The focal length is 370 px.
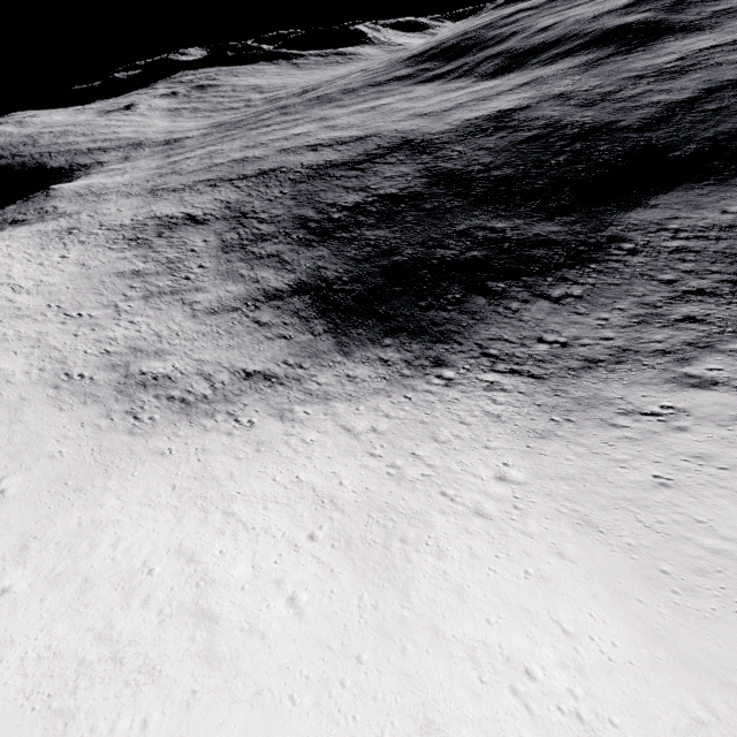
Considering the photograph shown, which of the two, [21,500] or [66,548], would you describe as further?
[21,500]

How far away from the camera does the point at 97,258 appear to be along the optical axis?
50.9 metres

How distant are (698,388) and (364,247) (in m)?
37.7

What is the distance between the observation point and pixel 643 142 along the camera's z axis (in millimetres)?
47000

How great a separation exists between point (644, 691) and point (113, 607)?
768 inches

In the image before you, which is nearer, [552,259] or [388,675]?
[388,675]

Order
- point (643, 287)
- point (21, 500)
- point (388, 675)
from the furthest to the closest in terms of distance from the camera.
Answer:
1. point (643, 287)
2. point (21, 500)
3. point (388, 675)

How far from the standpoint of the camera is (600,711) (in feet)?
34.4

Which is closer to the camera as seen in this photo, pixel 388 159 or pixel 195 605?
pixel 195 605

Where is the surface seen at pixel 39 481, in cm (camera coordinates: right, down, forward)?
(-2094, 722, 2347)

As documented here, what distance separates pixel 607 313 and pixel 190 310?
41.7 metres

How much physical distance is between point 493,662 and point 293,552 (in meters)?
9.61

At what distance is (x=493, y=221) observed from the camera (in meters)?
46.1

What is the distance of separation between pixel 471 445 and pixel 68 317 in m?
43.0

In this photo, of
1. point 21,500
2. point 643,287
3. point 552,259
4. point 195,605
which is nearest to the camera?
point 195,605

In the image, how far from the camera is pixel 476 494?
20.1m

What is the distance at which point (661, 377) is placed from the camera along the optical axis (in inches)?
966

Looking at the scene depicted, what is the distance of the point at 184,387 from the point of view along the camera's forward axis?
32812mm

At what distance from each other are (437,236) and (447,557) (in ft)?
131

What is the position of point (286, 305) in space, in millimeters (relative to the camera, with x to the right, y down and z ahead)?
(-9503, -7244, 42531)

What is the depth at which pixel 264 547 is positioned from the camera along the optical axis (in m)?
18.2

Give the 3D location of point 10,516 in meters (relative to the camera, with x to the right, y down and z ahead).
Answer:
(-20.35, 8.42, 20.97)

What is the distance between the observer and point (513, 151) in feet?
185
